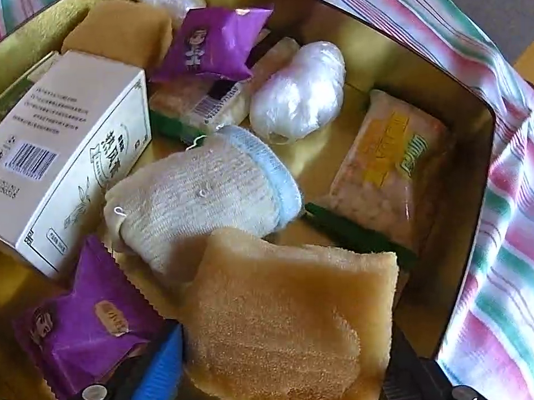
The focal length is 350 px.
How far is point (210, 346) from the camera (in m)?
0.104
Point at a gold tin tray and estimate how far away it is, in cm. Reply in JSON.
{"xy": [472, 198], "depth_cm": 14.8}
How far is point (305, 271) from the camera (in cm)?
10.3
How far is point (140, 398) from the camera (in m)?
0.074
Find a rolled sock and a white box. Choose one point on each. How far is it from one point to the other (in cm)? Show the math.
Rolled sock: pixel (202, 192), depth ≈ 12.8 cm
White box: pixel (55, 153), depth ≈ 11.2 cm
Gap in the image plane ≈ 6.0 cm
Depth gap = 12.8 - 11.2 = 1.6 cm
Distance = sqrt(gap in the image plane^2 + depth gap^2) = sqrt(6.0^2 + 1.6^2) = 6.2 cm
